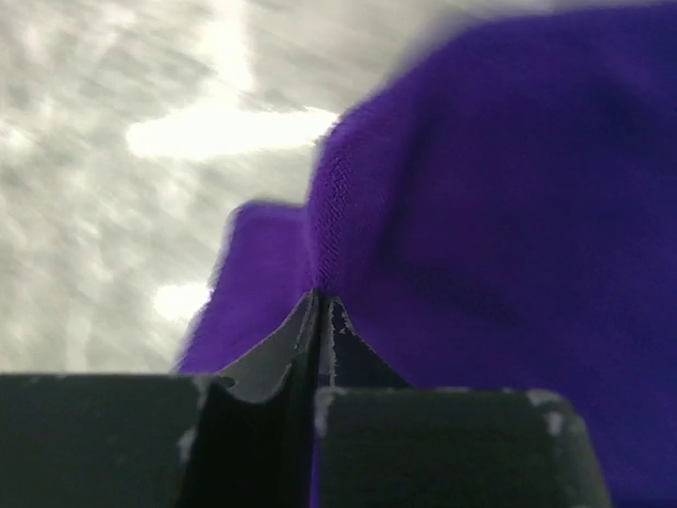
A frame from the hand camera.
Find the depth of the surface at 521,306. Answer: Approximately 180 millimeters.
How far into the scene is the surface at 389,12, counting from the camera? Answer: About 158 millimeters.
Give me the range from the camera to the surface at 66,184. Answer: Roughly 187 millimeters.
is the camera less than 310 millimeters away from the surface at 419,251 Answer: Yep
